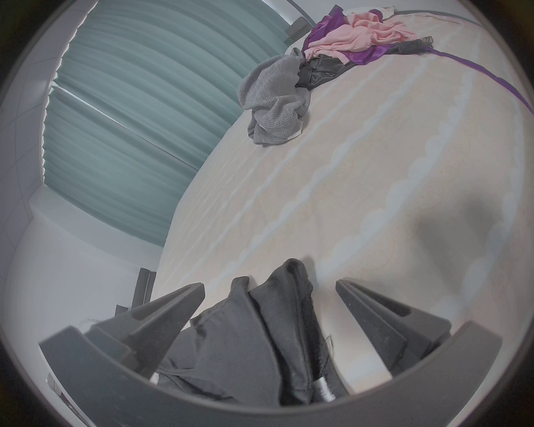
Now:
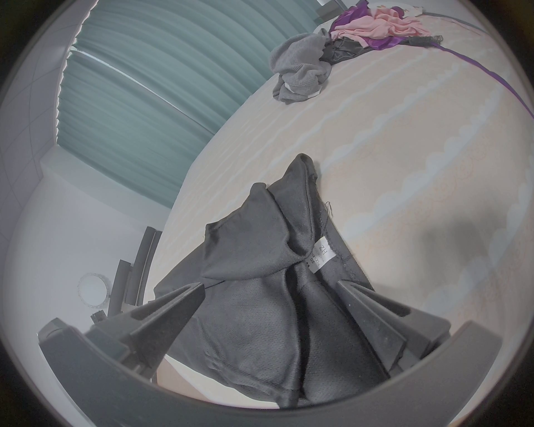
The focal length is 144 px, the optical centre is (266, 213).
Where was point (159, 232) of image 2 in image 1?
[154, 272]
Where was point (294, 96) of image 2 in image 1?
[271, 140]
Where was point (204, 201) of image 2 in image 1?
[188, 264]
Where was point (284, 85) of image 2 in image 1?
[258, 125]
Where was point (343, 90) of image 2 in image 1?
[332, 129]
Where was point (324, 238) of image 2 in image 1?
[323, 378]
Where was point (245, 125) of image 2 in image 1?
[223, 168]
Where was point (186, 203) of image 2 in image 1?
[174, 257]
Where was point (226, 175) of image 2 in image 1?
[207, 238]
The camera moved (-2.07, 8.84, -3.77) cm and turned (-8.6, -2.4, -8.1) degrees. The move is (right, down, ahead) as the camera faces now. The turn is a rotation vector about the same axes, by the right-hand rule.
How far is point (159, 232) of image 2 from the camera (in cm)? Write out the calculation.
Same point in image 1: (154, 272)
Lens distortion: too large to triangulate
Depth ≈ 198.8 cm
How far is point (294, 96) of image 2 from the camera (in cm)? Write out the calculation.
Same point in image 1: (271, 140)
Lens distortion: too large to triangulate
Depth ≈ 25.7 cm
